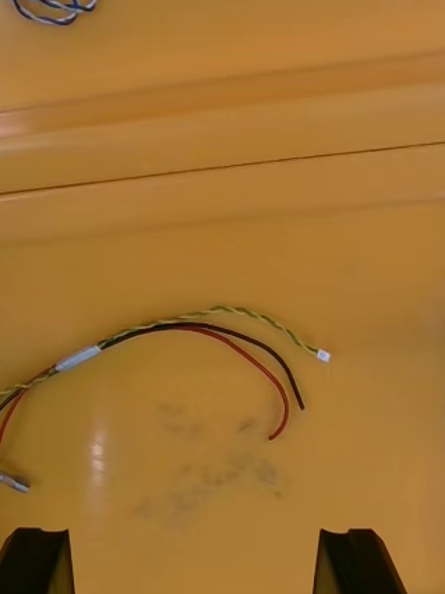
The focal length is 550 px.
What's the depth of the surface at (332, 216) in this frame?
21.3 cm.
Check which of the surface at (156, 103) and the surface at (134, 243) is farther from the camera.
The surface at (134, 243).
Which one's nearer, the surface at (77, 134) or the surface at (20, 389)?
The surface at (77, 134).
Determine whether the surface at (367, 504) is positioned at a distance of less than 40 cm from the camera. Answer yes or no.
Yes.
